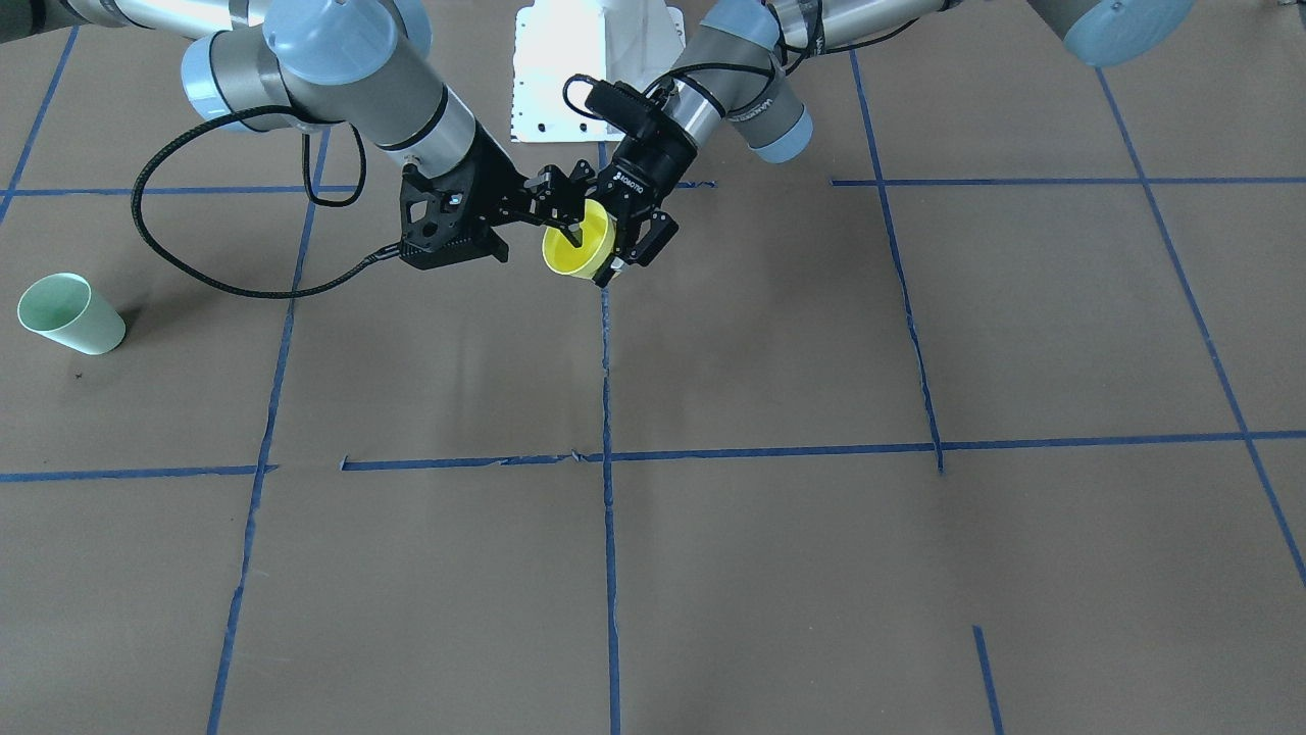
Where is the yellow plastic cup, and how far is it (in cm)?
(597, 224), 76.8 cm
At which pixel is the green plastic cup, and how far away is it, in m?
(61, 306), 0.832 m
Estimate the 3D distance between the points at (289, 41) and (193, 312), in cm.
56.5
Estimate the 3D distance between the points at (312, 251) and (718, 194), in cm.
55.5
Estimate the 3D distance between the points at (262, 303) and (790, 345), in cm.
66.7
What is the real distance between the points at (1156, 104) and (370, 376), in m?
1.247
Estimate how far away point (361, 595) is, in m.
0.759
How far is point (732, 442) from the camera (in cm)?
84.8
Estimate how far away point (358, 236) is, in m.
0.947
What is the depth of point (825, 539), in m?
0.809
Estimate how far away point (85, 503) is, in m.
0.787
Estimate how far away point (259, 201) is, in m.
0.963
